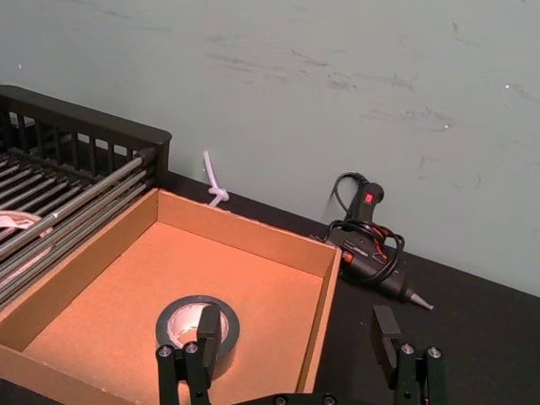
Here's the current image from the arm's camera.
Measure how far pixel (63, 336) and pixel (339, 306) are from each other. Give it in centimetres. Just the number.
22.7
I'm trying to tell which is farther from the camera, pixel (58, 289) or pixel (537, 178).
pixel (537, 178)
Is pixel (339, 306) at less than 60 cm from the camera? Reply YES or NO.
YES.
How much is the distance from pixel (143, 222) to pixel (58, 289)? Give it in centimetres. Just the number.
11.1
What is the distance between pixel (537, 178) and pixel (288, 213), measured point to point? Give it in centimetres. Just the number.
26.9
